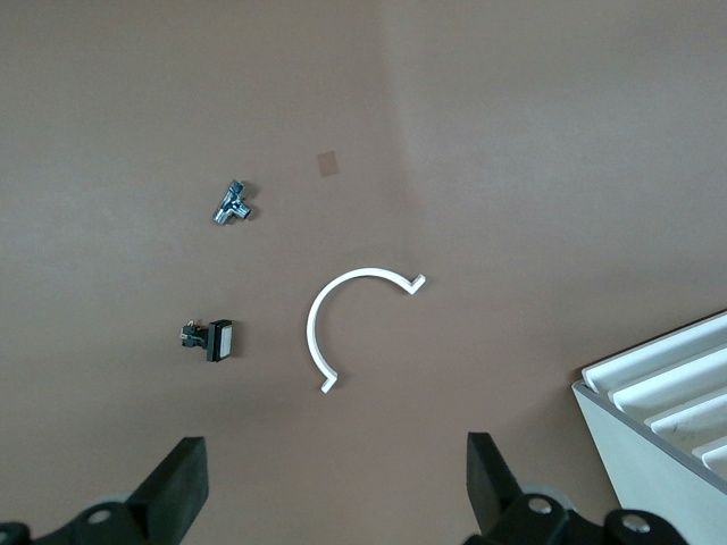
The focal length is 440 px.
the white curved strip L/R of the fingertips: right
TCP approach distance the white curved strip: 41.5cm
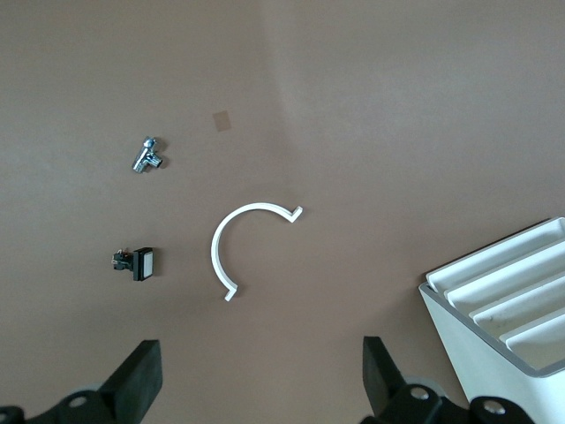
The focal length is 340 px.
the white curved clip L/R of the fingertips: left
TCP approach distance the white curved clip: 40.9cm
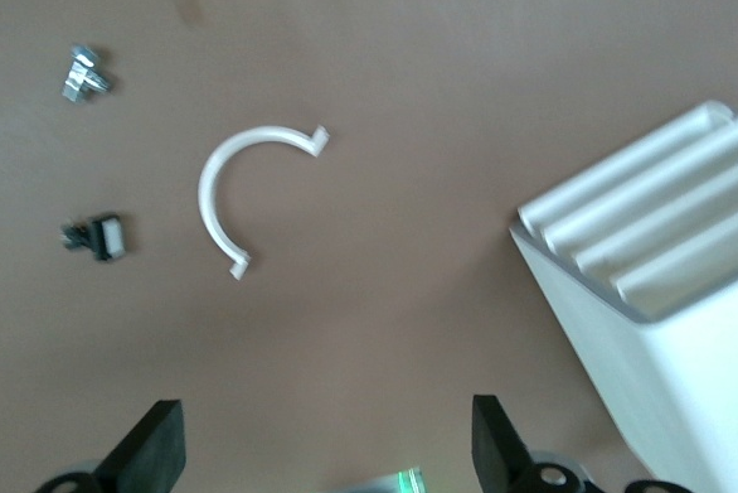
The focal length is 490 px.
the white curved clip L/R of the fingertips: left
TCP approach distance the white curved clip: 38.8cm
